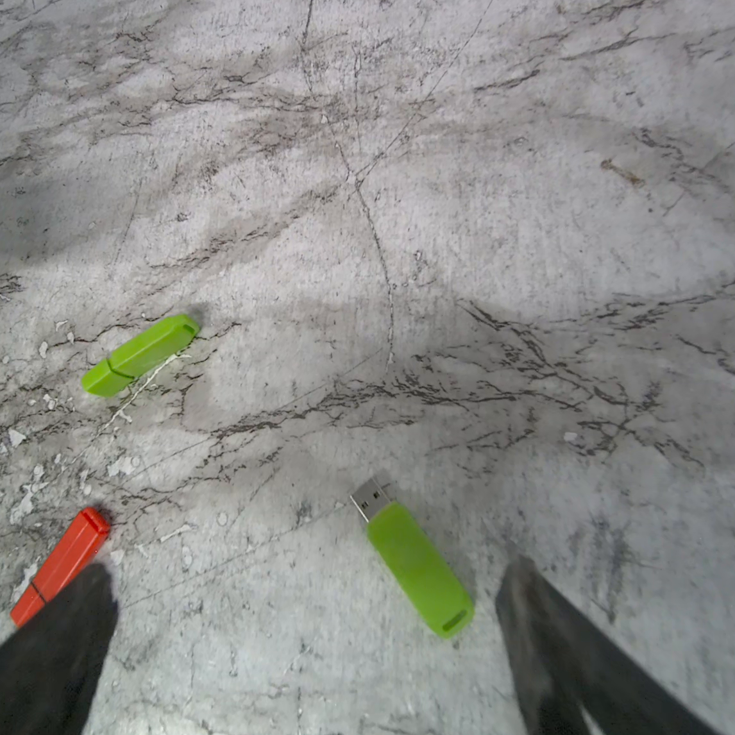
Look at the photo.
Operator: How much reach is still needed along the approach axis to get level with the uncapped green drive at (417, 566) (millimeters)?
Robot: 49 millimeters
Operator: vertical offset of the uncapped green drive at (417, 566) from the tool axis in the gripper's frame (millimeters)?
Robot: down by 54 millimeters
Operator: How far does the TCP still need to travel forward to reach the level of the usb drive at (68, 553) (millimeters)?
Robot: 78 millimeters
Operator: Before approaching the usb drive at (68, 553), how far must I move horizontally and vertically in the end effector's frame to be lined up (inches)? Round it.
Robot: left by 5 inches / down by 3 inches
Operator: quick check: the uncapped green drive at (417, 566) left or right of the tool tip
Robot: right
